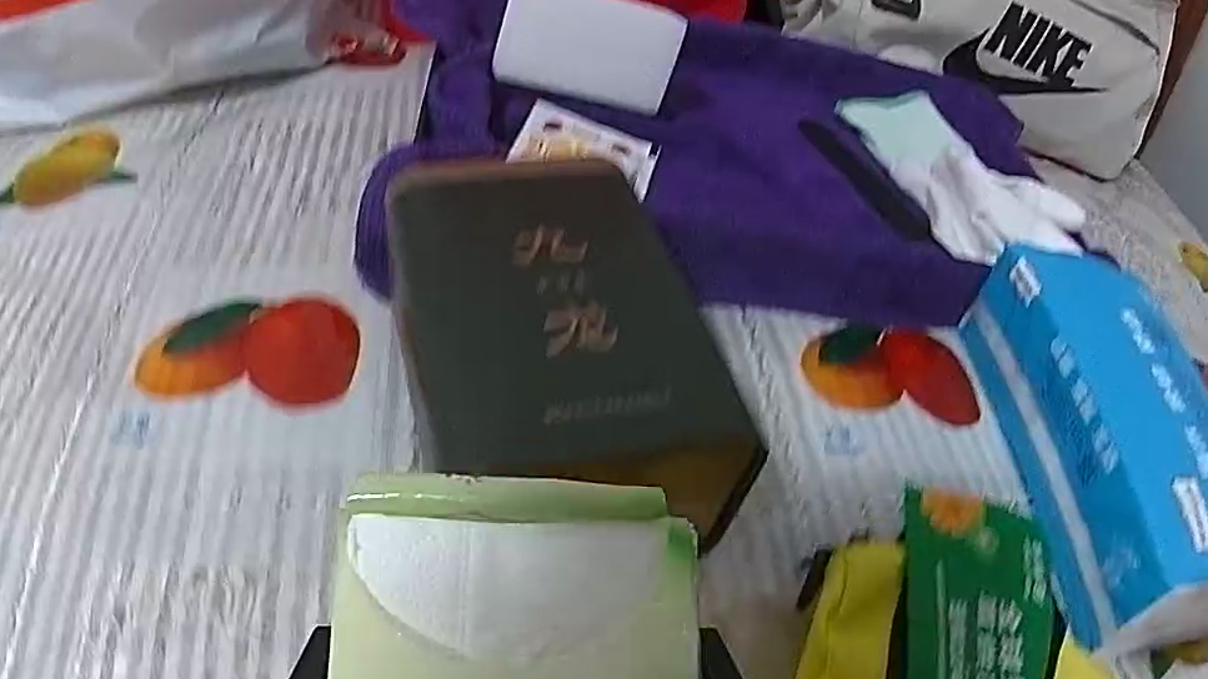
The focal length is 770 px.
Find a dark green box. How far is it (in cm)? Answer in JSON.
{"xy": [566, 347], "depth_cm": 18.6}
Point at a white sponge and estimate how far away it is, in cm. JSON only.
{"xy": [591, 54], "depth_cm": 32.1}
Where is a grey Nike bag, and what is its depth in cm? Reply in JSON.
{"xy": [978, 10], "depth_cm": 35.9}
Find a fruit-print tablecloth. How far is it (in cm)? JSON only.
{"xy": [54, 484], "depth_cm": 22.4}
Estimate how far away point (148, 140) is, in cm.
34.2
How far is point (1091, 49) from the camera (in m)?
0.36
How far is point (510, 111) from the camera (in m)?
0.34
